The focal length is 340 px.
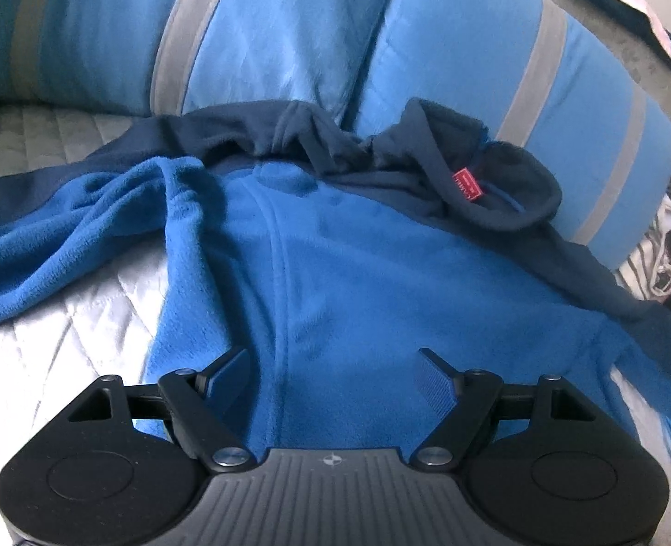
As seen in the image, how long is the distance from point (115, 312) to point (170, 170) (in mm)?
99

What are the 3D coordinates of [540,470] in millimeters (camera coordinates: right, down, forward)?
(39, 38, 49)

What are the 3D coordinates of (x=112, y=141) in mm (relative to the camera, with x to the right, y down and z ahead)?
(-195, -117, 240)

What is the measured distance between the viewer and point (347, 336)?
0.222m

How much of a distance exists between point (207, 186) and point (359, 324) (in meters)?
0.143

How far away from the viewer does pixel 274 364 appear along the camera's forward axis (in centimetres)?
18.8

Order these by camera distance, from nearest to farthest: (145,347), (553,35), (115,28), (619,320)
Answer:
(145,347) → (115,28) → (553,35) → (619,320)

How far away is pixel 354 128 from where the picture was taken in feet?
1.164

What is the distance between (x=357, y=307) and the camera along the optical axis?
238 millimetres

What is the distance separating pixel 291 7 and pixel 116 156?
0.684 ft

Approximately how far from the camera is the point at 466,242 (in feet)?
1.162

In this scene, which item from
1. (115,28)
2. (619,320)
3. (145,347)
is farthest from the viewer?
(619,320)

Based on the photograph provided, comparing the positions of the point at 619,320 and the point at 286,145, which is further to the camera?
the point at 619,320

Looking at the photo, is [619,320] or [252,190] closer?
[252,190]

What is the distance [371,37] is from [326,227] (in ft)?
0.741

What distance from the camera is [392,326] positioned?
0.240 metres

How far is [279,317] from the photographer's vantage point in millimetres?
211

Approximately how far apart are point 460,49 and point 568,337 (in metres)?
0.328

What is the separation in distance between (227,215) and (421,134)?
0.177 metres

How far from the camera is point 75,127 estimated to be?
0.266 meters

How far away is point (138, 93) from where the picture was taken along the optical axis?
0.898 ft

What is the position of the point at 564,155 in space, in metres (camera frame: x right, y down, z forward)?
(0.300, -0.154, 0.357)
